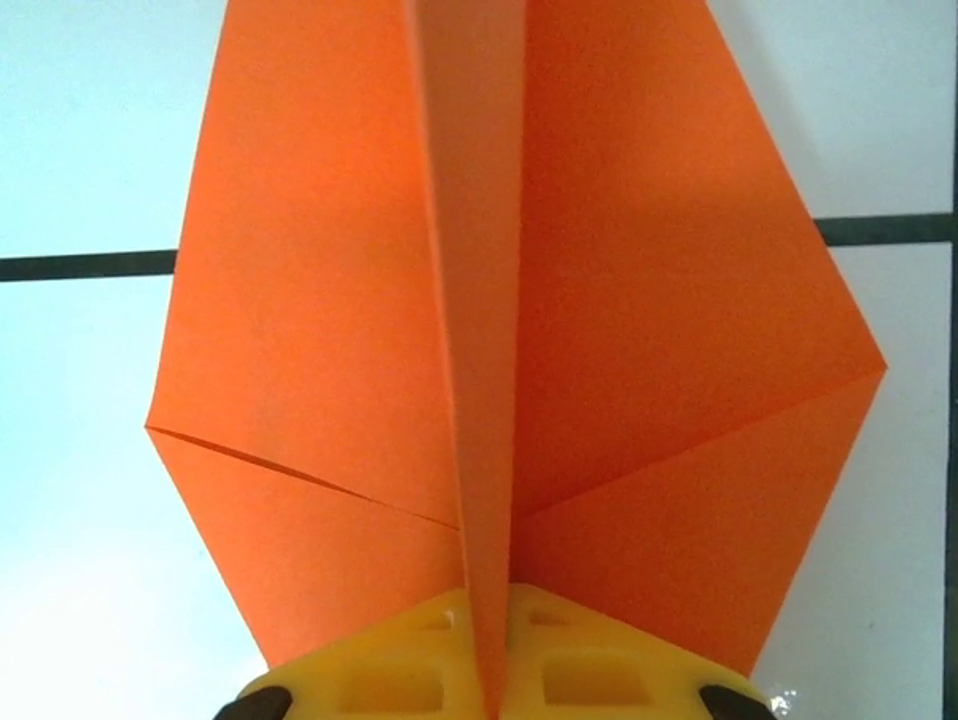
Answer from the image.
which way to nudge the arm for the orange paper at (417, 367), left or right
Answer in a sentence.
Horizontally, the orange paper at (417, 367) is offset from the gripper to the left.
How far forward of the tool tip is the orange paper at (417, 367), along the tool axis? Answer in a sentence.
The approach-axis offset between the TCP and the orange paper at (417, 367) is 16 millimeters.
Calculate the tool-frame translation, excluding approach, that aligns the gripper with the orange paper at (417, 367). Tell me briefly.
It's 11 millimeters left and 34 millimeters up.
